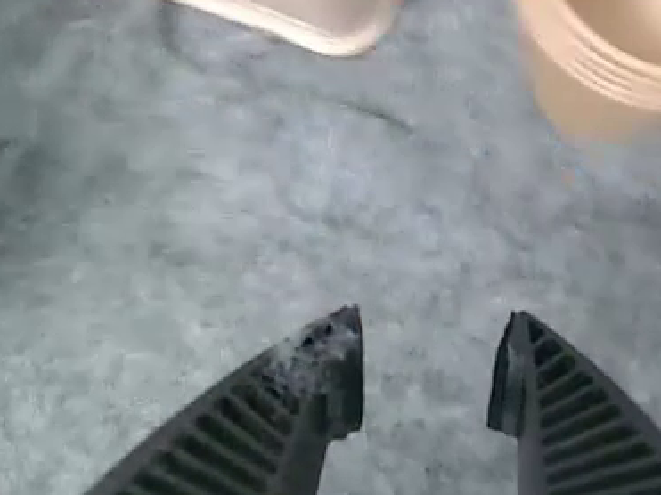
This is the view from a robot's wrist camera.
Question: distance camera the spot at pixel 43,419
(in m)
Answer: Roughly 0.276 m.

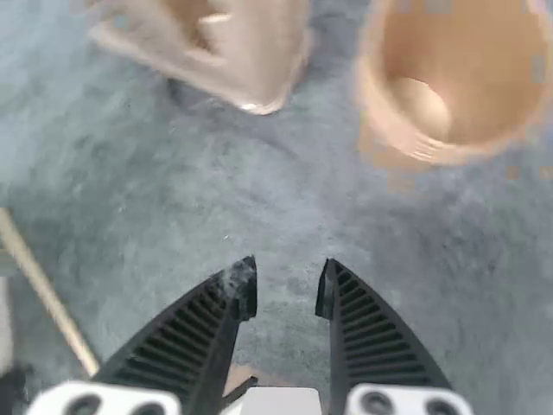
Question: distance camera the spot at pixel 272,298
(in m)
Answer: Roughly 0.248 m.

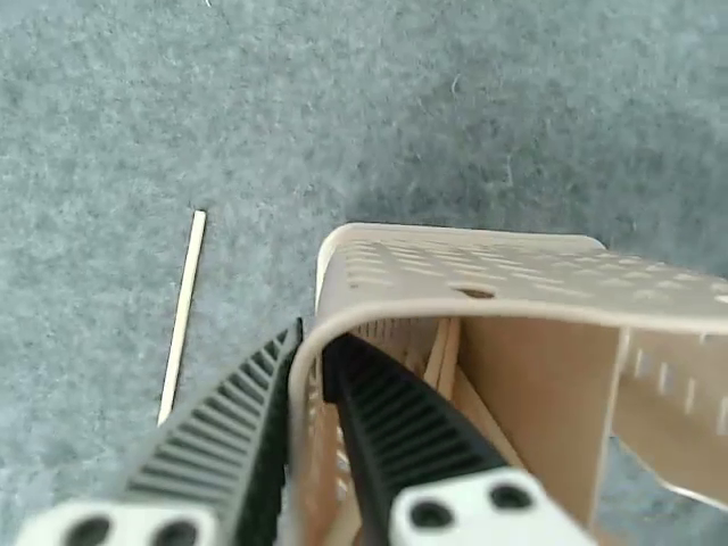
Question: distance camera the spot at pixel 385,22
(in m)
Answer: Roughly 0.239 m.

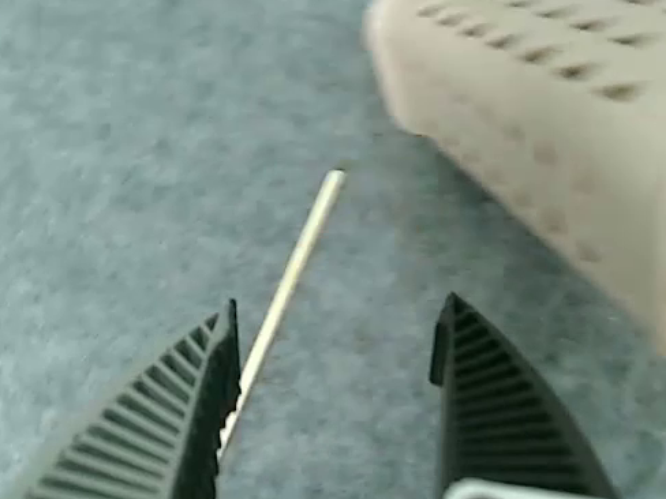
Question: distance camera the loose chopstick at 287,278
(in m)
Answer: Roughly 0.269 m.

